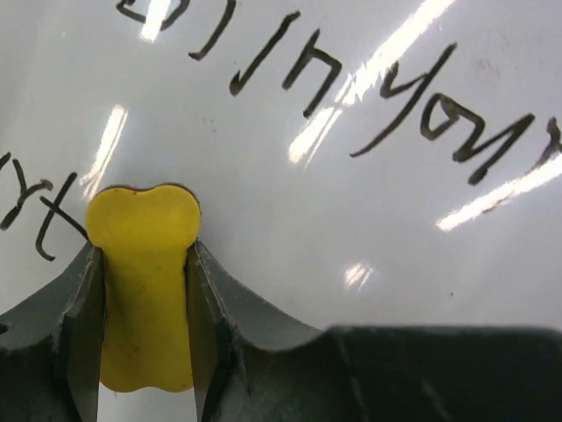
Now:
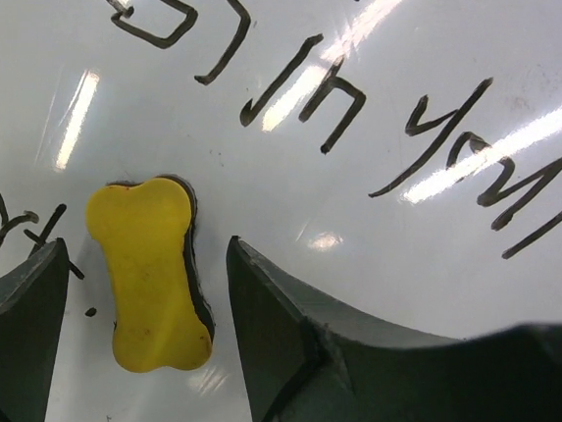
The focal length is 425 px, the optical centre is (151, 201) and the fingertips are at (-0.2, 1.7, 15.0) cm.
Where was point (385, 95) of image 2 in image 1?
[359, 63]
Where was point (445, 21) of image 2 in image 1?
out of view
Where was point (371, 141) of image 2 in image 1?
[349, 105]
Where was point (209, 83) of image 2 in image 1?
[201, 59]
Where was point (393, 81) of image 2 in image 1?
[366, 50]
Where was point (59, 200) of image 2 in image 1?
[71, 169]
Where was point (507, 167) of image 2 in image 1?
[478, 124]
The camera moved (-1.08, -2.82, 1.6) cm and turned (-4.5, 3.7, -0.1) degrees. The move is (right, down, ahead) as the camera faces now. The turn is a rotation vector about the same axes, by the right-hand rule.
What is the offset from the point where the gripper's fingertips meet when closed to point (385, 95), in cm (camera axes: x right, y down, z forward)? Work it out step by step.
Match in image 1: (359, 63)
Lens distortion: small
With the camera's turn undone = (359, 63) rotated by (4.5, -3.7, 0.1) degrees = (332, 30)
Shift in y = 30 - 95 = -65 px
Pixels from centre = 30 - 201 = -171 px
Depth = (focal length · move down - pixels from centre · move ahead) / shift = (425 · (-2.82) - (-171) · 1.6) / (-65) = (-1198.5 - (-273.6)) / (-65) = -924.9 / (-65) = 14.2 cm
Right of the camera = (x - centre x) · depth / focal length = (385 - 151) · 14.2 / 425 = 7.8 cm
Down from the camera = (y - centre y) · depth / focal length = (95 - 201) · 14.2 / 425 = -3.5 cm
Offset = (right, down, depth) - fingertips = (7.8, -3.5, 14.2) - (-0.2, 1.7, 15.0) = (8.0, -5.2, -0.8) cm
Between the fingers? no
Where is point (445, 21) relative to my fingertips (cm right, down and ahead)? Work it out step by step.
Match in image 1: out of view, so can't triangulate
Depth by eye ≈ 13.4 cm
Right of the camera ≈ 9.4 cm
Down from the camera ≈ -5.8 cm
Offset = (right, down, depth) - fingertips = (9.4, -5.8, 13.4) - (-0.2, 1.7, 15.0) = (9.6, -7.5, -1.6) cm
Between the fingers? no
